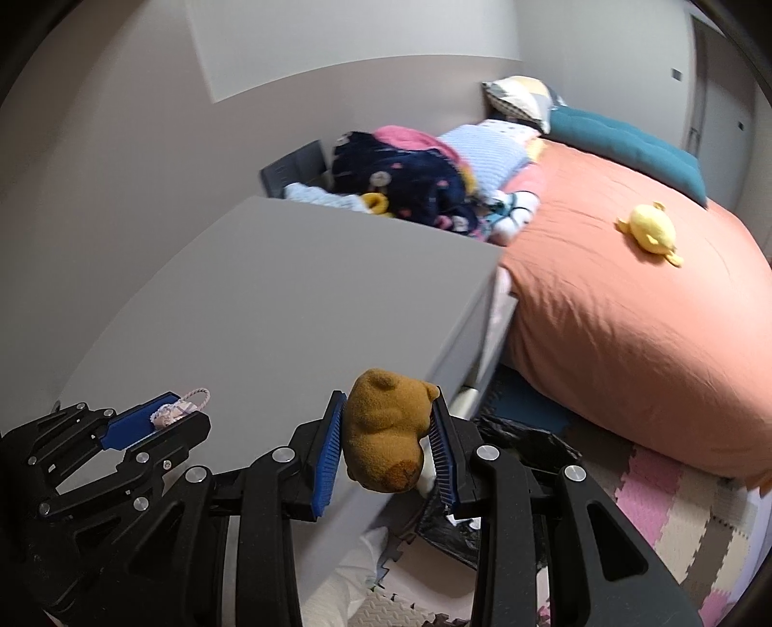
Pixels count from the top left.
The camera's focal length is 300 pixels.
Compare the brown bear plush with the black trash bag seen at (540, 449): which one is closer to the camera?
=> the brown bear plush
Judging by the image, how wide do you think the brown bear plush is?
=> 27 mm
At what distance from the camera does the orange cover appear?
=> 596 mm
